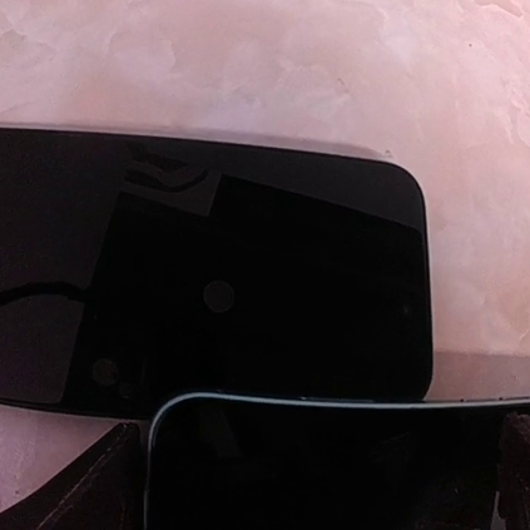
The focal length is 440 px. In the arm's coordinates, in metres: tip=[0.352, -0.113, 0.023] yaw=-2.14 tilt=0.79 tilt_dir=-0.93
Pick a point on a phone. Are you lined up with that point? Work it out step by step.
Phone: pixel (236, 461)
Where the gripper would land if it went straight down: (322, 448)
Offset right in the picture ~ -0.020 m
Offset up in the picture ~ -0.001 m
Picture right, in the arm's axes = (cos(yaw), sin(yaw)) = (cos(-2.14), sin(-2.14)) = (-0.539, -0.842)
Picture up, in the arm's axes = (-sin(yaw), cos(yaw)) = (0.842, -0.539)
Move = offset right * picture right + offset up * picture up = -0.020 * (-0.539, -0.842) + (-0.001) * (0.842, -0.539) = (0.010, 0.017) m
Goal = tip + move = (0.352, -0.113) + (0.010, 0.017) = (0.362, -0.096) m
Length of the move = sqrt(0.010**2 + 0.017**2) = 0.01972 m
Lined up (within 0.02 m)? 0.01972 < 0.02, so yes
